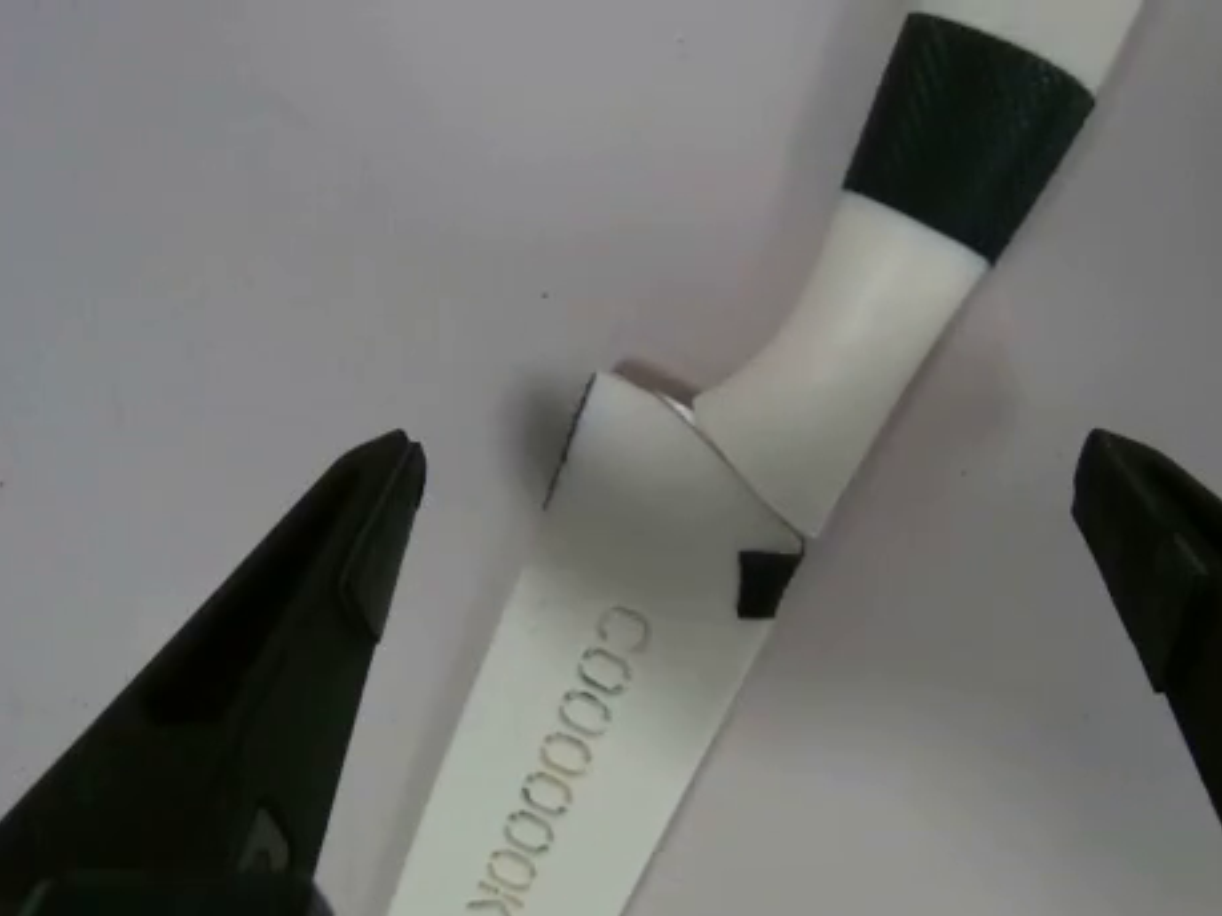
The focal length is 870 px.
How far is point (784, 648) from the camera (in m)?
0.159
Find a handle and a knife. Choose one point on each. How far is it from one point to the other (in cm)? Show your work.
Handle: at (999, 62), depth ~ 11.2 cm
Knife: at (698, 488), depth ~ 14.3 cm
Difference across the image ~ 6.8 cm
Depth difference = 14.3 - 11.2 = 3.1 cm
Total distance = sqrt(difference across the image**2 + depth difference**2) = sqrt(6.8**2 + 3.1**2) = 7.5 cm
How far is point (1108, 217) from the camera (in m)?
0.135
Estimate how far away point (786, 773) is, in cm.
16.7
